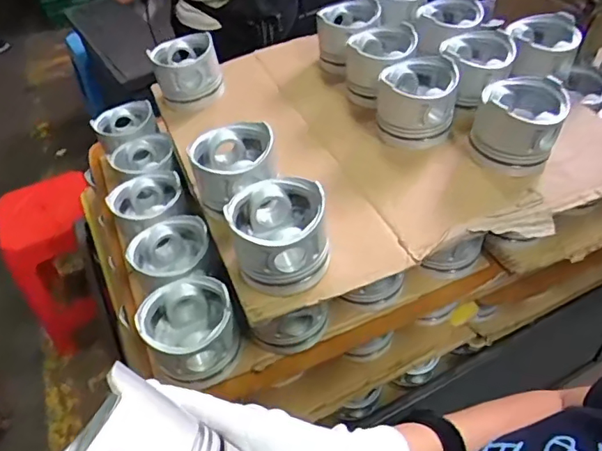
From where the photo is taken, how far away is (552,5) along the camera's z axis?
86.1cm

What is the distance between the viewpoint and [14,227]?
1.465m

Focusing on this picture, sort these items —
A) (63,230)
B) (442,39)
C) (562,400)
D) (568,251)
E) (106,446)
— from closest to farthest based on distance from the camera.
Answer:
(106,446) < (562,400) < (568,251) < (442,39) < (63,230)

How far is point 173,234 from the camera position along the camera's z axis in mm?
690

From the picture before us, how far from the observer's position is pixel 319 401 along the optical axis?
2.280 ft

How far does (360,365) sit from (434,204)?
9.47 inches

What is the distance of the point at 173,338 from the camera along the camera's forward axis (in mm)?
626

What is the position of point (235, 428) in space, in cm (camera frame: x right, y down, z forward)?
(-4.0, 12.5, 31.9)

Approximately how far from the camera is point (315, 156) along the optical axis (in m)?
0.711

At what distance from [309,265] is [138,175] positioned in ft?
1.178

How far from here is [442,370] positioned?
2.936ft

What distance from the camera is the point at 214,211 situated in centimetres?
63.6

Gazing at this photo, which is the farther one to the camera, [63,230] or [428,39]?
[63,230]

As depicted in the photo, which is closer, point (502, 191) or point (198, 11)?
point (502, 191)

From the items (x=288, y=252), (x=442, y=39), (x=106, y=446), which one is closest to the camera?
(x=106, y=446)

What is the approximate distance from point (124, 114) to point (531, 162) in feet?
2.185

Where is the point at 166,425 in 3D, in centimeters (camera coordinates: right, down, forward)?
(-7.4, 11.0, 28.7)

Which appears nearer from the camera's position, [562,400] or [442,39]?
[562,400]

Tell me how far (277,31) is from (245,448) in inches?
37.91

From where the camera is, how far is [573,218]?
2.414ft

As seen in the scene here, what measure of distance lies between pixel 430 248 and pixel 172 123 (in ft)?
1.695

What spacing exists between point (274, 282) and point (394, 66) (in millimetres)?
359

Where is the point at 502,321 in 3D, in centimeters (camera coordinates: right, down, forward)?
(33.2, 15.8, 86.0)
